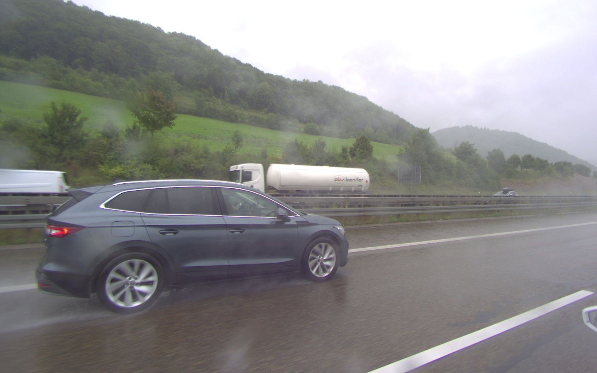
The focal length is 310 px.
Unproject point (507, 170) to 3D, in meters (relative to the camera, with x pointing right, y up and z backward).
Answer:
(53.41, 4.54, -78.96)

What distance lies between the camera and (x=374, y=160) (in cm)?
5096

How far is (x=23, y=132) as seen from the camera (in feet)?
88.1

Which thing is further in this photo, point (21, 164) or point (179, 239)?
point (21, 164)

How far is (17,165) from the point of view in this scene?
2536 cm

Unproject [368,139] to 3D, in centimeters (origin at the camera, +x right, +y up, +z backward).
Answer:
(1137, 802, -5143)

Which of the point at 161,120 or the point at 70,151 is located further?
the point at 161,120

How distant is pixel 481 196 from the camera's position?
58.7 ft

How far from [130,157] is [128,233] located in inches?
1190

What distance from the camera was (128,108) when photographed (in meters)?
35.0

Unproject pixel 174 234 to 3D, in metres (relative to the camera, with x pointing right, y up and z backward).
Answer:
(-1.60, -0.56, -3.88)

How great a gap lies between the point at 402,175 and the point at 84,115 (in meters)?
41.3

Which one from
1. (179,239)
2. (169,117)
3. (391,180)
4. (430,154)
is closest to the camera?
(179,239)

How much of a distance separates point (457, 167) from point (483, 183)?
6.98m

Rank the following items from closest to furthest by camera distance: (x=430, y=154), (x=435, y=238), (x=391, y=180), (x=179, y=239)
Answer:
(x=179, y=239) < (x=435, y=238) < (x=391, y=180) < (x=430, y=154)

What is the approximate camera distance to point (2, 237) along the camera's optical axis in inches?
122

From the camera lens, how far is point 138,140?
31.3 meters

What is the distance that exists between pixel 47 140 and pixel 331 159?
1240 inches

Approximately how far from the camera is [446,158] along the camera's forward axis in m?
59.2

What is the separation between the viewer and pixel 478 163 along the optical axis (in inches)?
2502

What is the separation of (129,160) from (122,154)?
4.41ft

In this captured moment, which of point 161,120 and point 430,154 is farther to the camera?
point 430,154

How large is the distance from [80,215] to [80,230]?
167 millimetres
